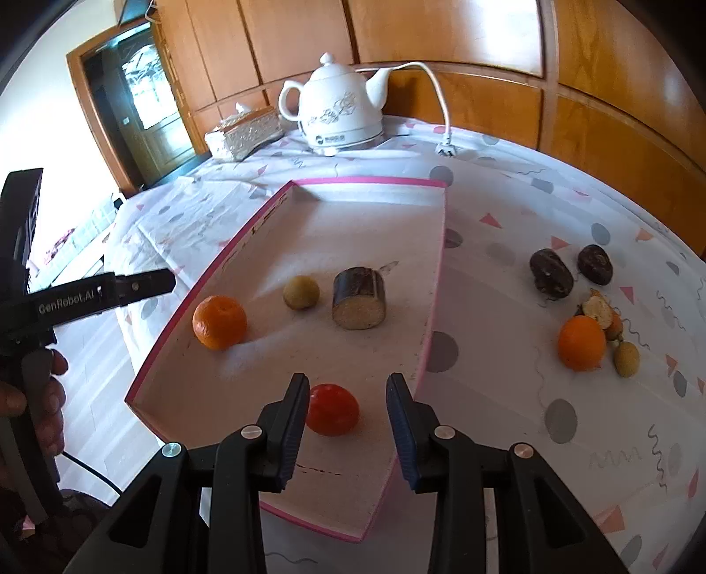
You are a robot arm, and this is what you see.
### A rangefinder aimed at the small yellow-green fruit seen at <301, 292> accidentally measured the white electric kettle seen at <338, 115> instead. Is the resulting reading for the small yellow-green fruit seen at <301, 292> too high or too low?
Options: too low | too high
too high

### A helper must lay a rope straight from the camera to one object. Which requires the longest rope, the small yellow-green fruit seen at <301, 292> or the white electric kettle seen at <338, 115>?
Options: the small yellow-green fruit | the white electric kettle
the white electric kettle

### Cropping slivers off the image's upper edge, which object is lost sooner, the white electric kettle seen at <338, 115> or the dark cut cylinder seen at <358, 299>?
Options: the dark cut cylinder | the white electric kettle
the white electric kettle

